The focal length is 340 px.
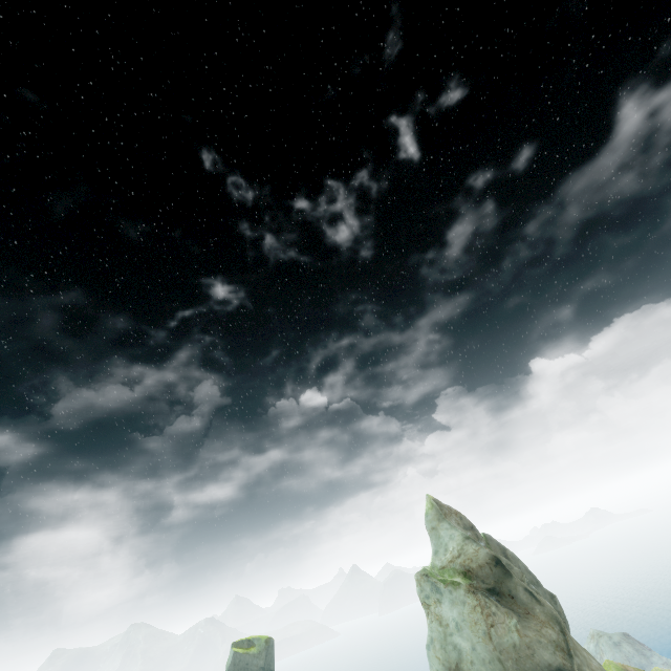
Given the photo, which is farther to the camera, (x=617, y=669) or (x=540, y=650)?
(x=617, y=669)

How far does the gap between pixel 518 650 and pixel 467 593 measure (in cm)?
504

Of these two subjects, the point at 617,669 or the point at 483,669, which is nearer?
the point at 483,669

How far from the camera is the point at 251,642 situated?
5222cm

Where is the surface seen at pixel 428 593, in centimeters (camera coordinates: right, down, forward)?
(928, 2585, 3356)

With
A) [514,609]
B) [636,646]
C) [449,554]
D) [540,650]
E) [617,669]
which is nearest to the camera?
[540,650]

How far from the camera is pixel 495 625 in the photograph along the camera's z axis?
96.7 feet

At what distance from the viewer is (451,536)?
119ft

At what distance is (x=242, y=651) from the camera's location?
51000mm

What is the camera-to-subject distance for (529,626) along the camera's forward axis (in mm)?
29062

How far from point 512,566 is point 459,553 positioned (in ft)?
24.3

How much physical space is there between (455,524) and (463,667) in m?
12.0

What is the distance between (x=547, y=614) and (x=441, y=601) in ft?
29.7

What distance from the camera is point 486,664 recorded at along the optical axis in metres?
28.2

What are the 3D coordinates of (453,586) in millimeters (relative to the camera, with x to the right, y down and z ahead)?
(11481, 24441, 32656)

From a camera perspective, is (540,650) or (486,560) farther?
(486,560)

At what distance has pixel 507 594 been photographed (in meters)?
31.7

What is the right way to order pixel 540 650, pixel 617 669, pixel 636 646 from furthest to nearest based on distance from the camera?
pixel 636 646 → pixel 617 669 → pixel 540 650

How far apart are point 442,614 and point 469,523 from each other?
10.4 metres

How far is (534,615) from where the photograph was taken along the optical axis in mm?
29984

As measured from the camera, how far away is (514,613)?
2997cm

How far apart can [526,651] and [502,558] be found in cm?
1018

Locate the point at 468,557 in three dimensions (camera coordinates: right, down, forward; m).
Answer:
(13.39, 22.39, 33.88)
